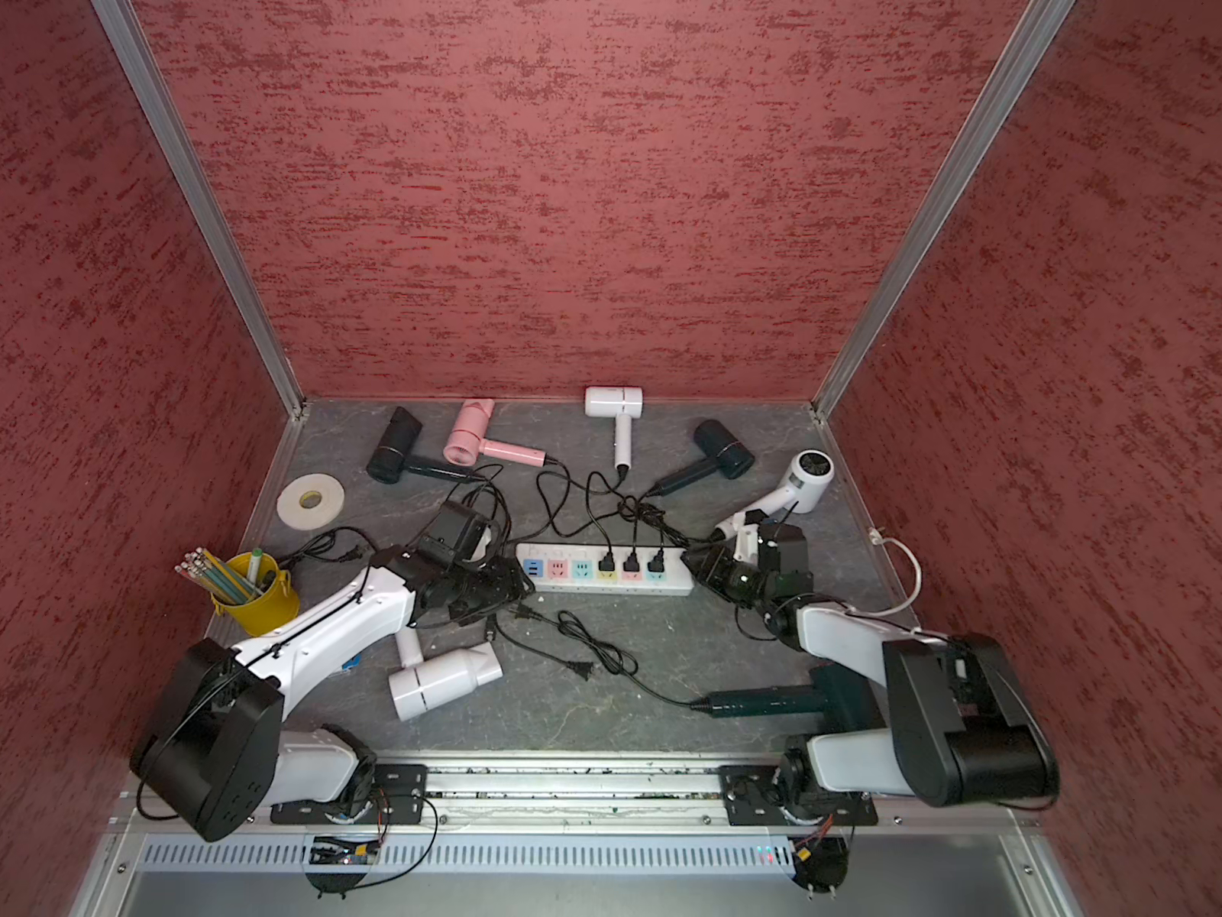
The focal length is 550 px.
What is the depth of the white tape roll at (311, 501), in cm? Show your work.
Edge pixels: (279, 501), (343, 501)
True size: about 12.2 cm
Size in pixels = 343 - 279 = 64 px
Distance from the camera = focal length * true size / size in pixels = 550 * 12.2 / 64 = 104.8 cm
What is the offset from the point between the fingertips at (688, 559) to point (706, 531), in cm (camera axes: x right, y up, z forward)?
5.6, 3.6, 8.5
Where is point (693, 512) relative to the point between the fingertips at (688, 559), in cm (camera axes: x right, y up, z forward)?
4.2, 6.8, 11.5
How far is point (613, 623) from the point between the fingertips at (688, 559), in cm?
16.7
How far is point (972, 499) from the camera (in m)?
0.854
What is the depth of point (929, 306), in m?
0.950
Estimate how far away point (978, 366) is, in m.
0.841
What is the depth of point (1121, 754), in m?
0.635
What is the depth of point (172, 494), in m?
0.856
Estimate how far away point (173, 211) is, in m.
0.857
